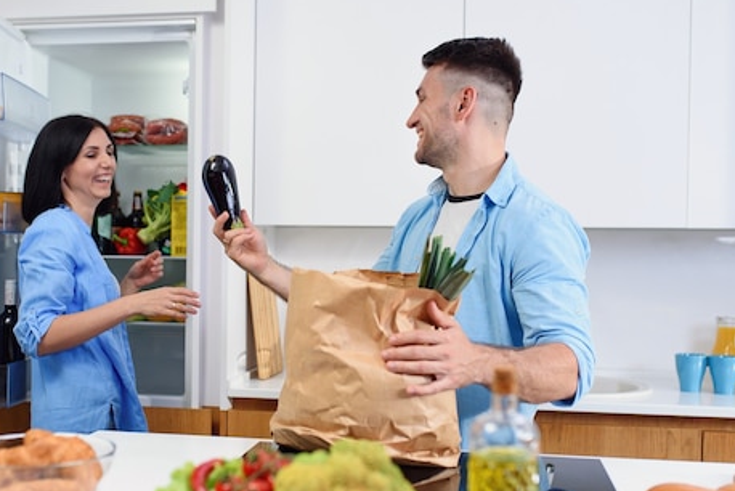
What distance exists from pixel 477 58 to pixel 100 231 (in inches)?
57.4

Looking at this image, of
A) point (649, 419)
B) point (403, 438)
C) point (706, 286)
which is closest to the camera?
point (403, 438)

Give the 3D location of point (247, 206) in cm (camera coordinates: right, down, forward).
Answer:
(-35, -12, 264)

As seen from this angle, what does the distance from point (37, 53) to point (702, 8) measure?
1.99m

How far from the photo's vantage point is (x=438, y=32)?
2621 mm

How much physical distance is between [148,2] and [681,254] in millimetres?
1826

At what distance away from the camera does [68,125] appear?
2356 mm

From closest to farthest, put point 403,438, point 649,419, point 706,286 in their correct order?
point 403,438 → point 649,419 → point 706,286

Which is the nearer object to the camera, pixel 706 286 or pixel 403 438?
pixel 403 438

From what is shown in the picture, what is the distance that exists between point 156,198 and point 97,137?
0.46 meters

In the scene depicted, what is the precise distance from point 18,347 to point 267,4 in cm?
124

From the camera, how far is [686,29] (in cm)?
258

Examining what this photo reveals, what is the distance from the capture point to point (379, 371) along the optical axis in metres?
1.24

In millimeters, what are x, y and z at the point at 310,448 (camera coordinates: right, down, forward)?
(-85, 301, 1322)

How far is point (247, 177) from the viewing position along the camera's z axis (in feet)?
8.57

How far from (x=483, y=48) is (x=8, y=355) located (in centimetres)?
157

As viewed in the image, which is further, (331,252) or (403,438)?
(331,252)

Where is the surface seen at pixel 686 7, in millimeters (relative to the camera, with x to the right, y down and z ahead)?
(895, -670, 2586)

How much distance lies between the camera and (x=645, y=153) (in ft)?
8.51

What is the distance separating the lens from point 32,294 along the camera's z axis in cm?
212

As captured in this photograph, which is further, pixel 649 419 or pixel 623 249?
pixel 623 249

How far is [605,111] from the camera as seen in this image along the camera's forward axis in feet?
8.54

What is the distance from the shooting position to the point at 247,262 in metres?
1.84
